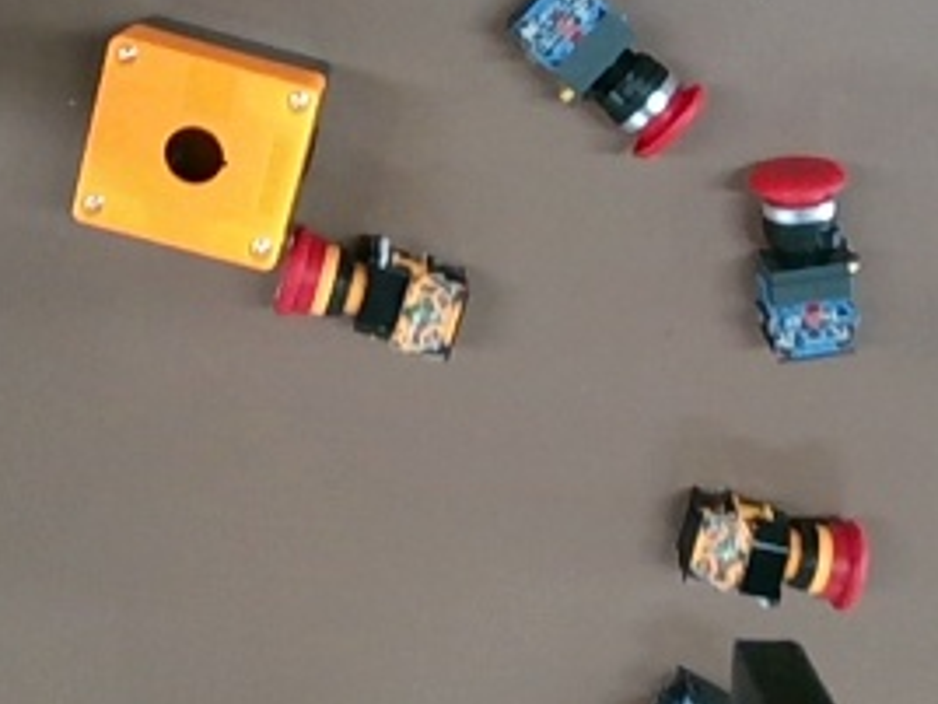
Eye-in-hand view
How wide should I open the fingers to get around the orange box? About 7.9 cm
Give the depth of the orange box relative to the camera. About 49.4 cm
